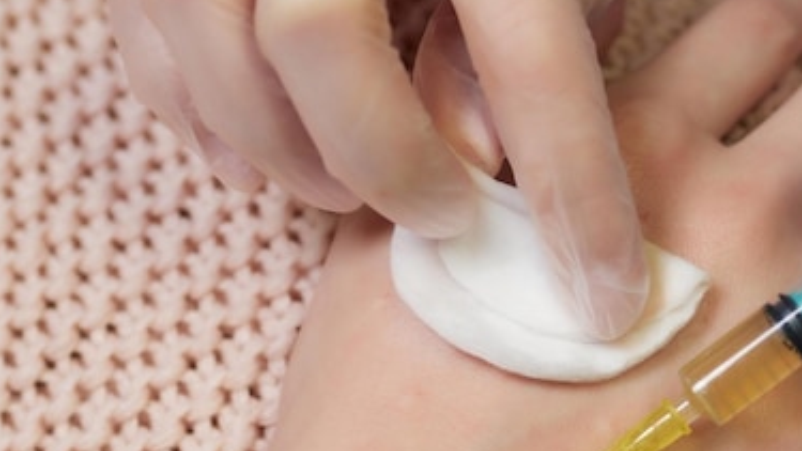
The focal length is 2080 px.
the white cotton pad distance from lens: 0.339 m
